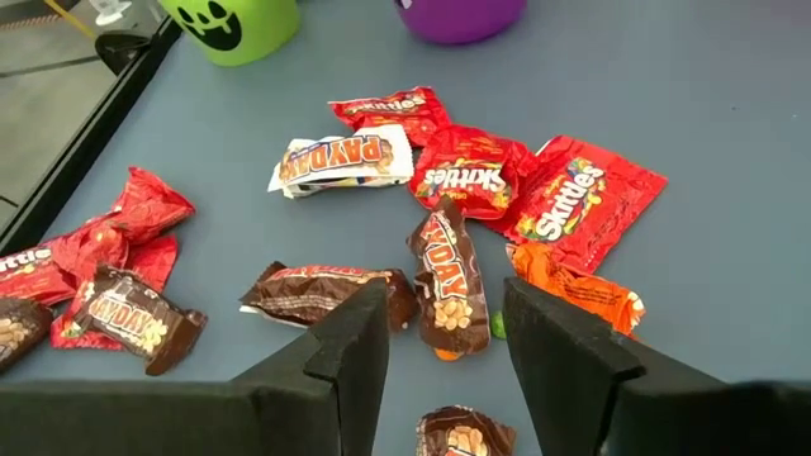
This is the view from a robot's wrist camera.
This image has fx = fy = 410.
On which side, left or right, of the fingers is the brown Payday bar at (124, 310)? The lateral correction needed for the brown Payday bar at (124, 310) is to the left.
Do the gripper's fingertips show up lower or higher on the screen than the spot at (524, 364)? The gripper's fingertips are higher in the image.
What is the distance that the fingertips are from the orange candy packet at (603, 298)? The orange candy packet at (603, 298) lies roughly 109mm from the fingertips.
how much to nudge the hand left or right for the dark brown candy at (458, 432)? For the fingers to line up with the dark brown candy at (458, 432), the hand should shift 10mm to the right.
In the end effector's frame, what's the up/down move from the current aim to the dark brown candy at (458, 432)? In the tool frame, the up-or-down offset from the tool line to the dark brown candy at (458, 432) is 78mm down.
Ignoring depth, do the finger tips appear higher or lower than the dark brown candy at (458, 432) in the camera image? In the camera image, the finger tips appear higher than the dark brown candy at (458, 432).
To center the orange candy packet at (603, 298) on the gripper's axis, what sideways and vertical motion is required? The sideways and vertical offset from the gripper's axis to the orange candy packet at (603, 298) is 78mm to the right and 36mm down.
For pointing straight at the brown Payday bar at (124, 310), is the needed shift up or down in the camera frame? To point straight at the brown Payday bar at (124, 310), the robot's hand shifts in its camera picture down.
